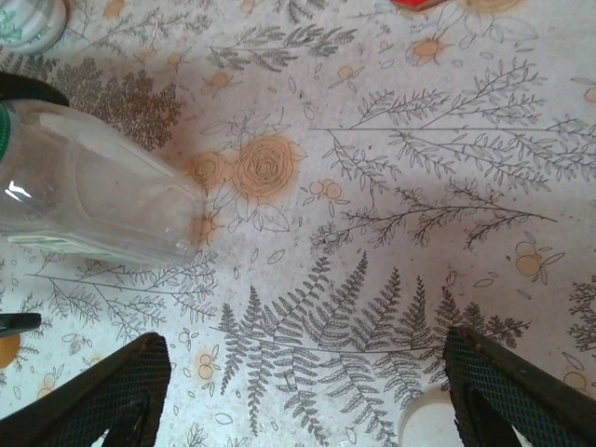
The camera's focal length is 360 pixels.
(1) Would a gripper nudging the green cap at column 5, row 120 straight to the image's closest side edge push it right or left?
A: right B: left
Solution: B
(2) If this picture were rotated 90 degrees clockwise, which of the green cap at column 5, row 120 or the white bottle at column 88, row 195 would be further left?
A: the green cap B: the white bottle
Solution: B
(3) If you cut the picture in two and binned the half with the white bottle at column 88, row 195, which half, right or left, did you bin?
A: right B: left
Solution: B
